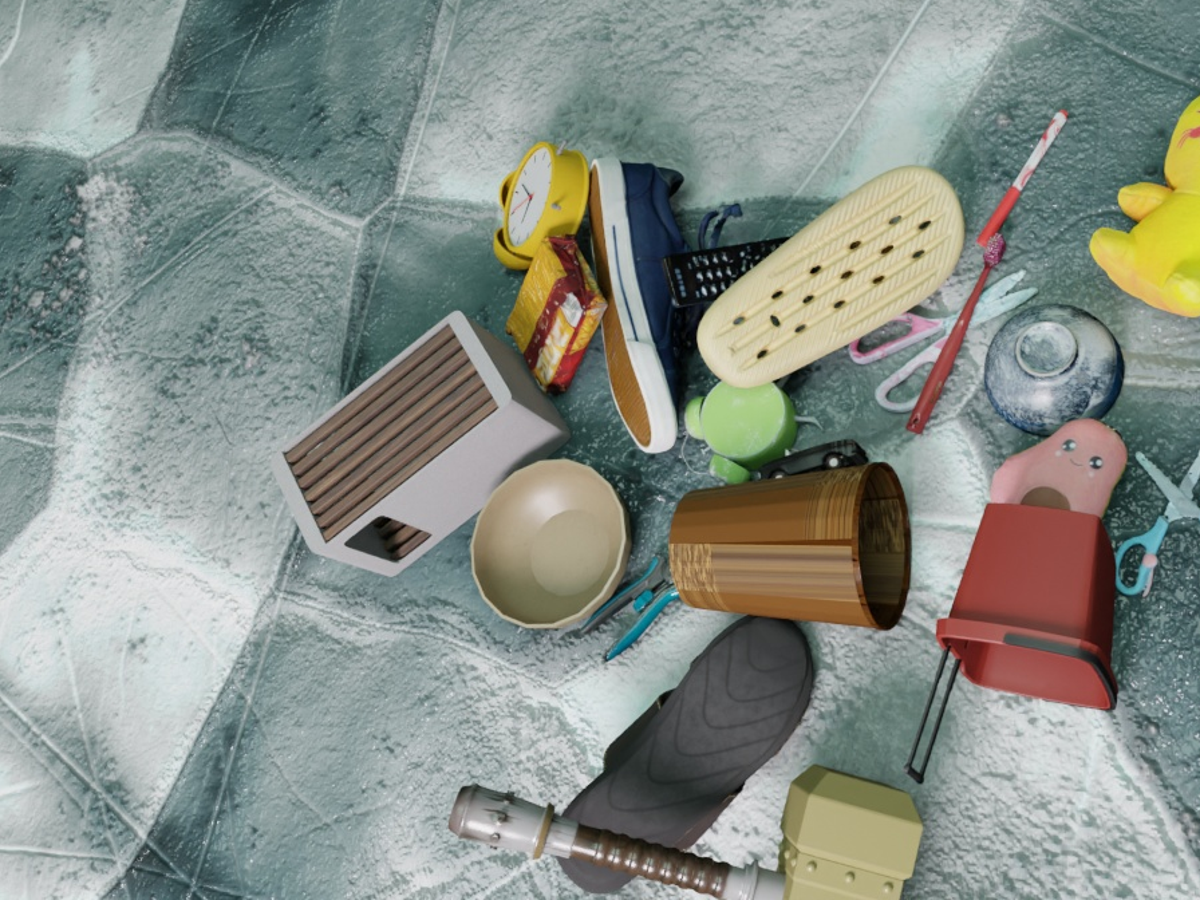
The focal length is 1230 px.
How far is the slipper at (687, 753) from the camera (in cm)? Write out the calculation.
Opposite edges: (801, 630), (573, 882)
Actual size across the view ≈ 27.7 cm
Apparent size = √((801 − 573)² + (882 − 630)²) = 340 px
Distance from the camera = focal length × actual size / apparent size = 1230 × 27.7 / 340 = 100.2 cm
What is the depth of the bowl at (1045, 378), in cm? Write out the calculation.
Opposite edges: (983, 371), (1124, 371)
Actual size across the view ≈ 11.5 cm
Apparent size = 1124 − 983 = 141 px
Distance from the camera = focal length × actual size / apparent size = 1230 × 11.5 / 141 = 100.3 cm
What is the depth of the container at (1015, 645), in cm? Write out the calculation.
Opposite edges: (985, 507), (927, 769)
Actual size across the view ≈ 19.6 cm
Apparent size = √((985 − 927)² + (769 − 507)²) = 268 px
Distance from the camera = focal length × actual size / apparent size = 1230 × 19.6 / 268 = 90.0 cm
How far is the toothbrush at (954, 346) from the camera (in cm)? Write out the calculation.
Opposite edges: (1001, 234), (912, 433)
Actual size across the view ≈ 18.6 cm
Apparent size = √((1001 − 912)² + (433 − 234)²) = 218 px
Distance from the camera = focal length × actual size / apparent size = 1230 × 18.6 / 218 = 104.9 cm
